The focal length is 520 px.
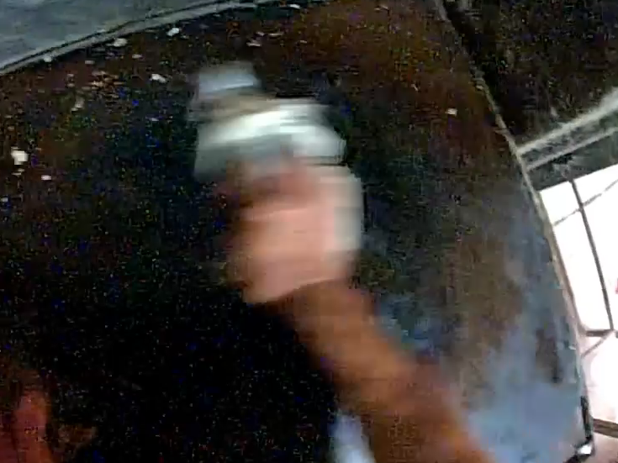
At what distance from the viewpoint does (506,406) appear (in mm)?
498

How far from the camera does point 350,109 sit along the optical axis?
53.2 centimetres

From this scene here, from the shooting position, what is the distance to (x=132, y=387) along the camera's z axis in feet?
1.363

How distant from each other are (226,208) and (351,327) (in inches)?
5.89

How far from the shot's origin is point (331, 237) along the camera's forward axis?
1.454 feet

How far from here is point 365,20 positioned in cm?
58.0

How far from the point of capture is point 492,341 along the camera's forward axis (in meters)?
0.513

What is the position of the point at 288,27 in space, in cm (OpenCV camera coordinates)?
(-1.4, -22.8, 54.7)

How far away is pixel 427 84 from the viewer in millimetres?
575

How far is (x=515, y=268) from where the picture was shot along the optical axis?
544 mm

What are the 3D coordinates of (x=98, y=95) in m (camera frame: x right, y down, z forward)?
(-0.202, -0.140, 0.472)

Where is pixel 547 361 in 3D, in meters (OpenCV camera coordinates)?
(0.275, 0.134, 0.527)

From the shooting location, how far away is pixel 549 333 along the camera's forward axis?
538 mm
